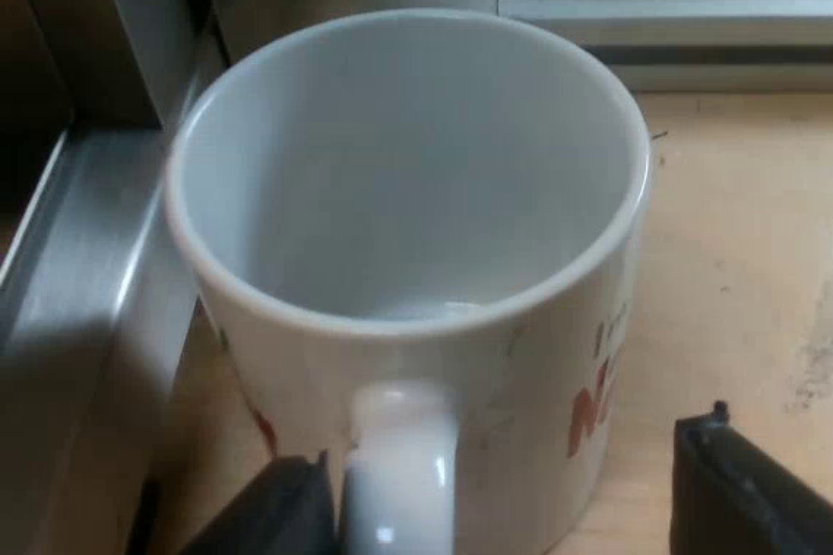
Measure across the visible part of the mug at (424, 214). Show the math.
Physical size ≈ 12.2 cm
Edges: (339, 19), (564, 533)
Size in pixels = √((564 − 339)² + (533 − 19)²) = 561 px
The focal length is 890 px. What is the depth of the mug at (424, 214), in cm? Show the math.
Distance = focal length × physical size / size in pixels = 890 × 12.2 / 561 = 19.4 cm
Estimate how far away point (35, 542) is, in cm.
16.1
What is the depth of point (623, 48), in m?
0.30
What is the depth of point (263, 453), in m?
0.23
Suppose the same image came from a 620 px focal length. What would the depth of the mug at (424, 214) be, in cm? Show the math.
Distance = focal length × physical size / size in pixels = 620 × 12.2 / 561 = 13.5 cm
